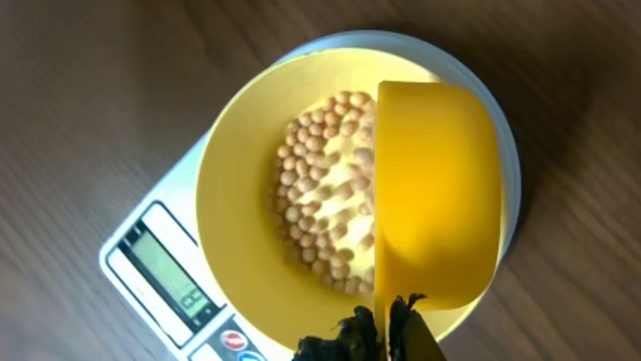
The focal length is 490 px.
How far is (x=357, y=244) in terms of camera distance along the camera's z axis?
0.711 ft

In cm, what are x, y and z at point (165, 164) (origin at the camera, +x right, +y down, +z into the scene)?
(-8.9, -1.0, 29.2)

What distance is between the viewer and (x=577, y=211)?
0.777 ft

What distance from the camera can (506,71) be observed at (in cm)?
24.1

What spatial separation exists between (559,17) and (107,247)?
0.274 metres

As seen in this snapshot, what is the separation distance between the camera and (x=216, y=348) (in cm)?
27.3

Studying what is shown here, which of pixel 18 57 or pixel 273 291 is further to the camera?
pixel 18 57

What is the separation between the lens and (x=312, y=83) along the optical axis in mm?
200

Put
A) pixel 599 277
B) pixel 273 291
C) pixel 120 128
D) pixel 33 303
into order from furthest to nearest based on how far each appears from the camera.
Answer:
pixel 33 303 > pixel 120 128 > pixel 599 277 > pixel 273 291

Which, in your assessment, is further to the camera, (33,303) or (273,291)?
(33,303)

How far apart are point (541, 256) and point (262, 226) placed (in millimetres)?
143

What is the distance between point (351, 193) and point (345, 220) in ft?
0.041

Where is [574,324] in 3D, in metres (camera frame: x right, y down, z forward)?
(0.133, 0.075, 0.241)

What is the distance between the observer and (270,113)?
0.206 meters

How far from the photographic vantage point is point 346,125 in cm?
21.4

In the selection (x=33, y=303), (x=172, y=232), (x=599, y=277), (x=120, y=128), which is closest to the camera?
(x=599, y=277)

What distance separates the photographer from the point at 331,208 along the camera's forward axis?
0.217 metres

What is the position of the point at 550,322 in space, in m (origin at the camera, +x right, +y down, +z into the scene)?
(0.121, 0.075, 0.244)

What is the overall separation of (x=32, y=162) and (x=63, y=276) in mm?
72

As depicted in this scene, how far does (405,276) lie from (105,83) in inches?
9.87

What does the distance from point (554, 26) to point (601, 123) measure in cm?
5.5

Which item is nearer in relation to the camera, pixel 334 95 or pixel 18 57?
pixel 334 95

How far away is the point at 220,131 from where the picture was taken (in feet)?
0.637
